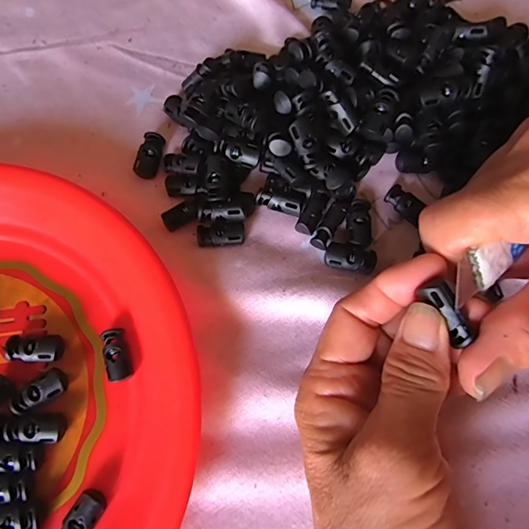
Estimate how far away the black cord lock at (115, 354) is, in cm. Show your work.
Edge pixels: (111, 328), (122, 380)
Real size ≈ 2.8 cm
Apparent size = √((122 − 111)² + (380 − 328)²) = 53 px
Focal length ≈ 410 px
Depth = focal length × real size / apparent size = 410 × 2.8 / 53 = 21.7 cm
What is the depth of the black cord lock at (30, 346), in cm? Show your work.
Edge pixels: (4, 348), (65, 348)
Real size ≈ 3.3 cm
Apparent size = 65 − 4 = 61 px
Depth = focal length × real size / apparent size = 410 × 3.3 / 61 = 22.2 cm
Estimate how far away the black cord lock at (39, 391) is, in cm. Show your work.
Edge pixels: (10, 410), (66, 374)
Real size ≈ 3.5 cm
Apparent size = √((66 − 10)² + (410 − 374)²) = 67 px
Depth = focal length × real size / apparent size = 410 × 3.5 / 67 = 21.4 cm
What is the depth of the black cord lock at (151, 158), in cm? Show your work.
Edge pixels: (156, 132), (142, 178)
Real size ≈ 3.0 cm
Apparent size = √((156 − 142)² + (178 − 132)²) = 48 px
Depth = focal length × real size / apparent size = 410 × 3.0 / 48 = 25.6 cm
